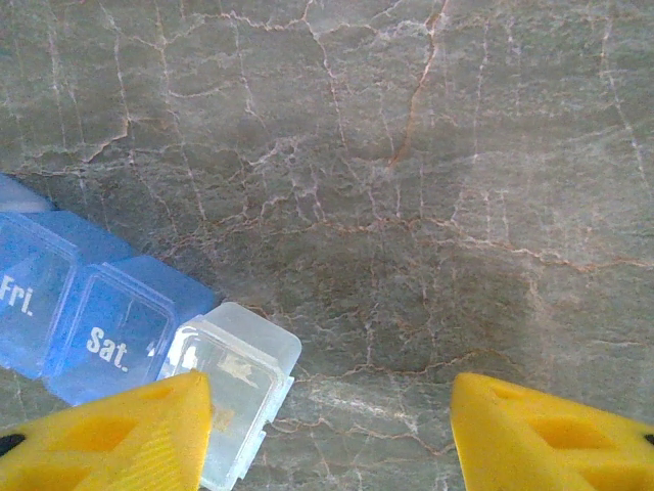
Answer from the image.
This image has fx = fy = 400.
Need to know the nearer one: the surface at (77, 431) or the grey marbled bench at (409, 153).
Answer: The surface at (77, 431).
i need the depth for the surface at (611, 75)
Answer: ~9.1 cm.
Estimate the real-world distance between the surface at (428, 236) and the grey marbled bench at (409, 153).
Answer: ~2.2 cm.
